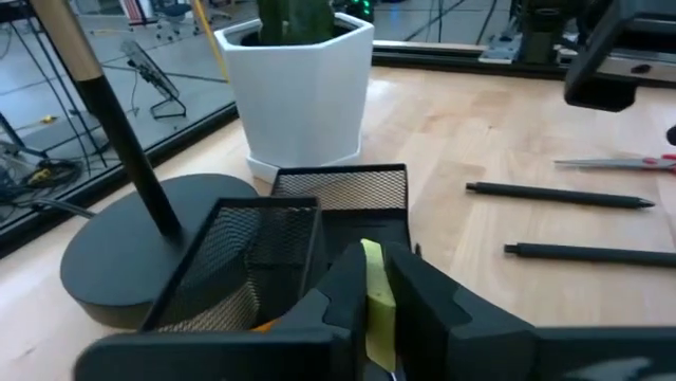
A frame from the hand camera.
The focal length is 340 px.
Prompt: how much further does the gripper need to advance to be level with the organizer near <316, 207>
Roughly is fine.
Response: ~5 cm

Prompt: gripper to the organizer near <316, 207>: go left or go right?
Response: Left

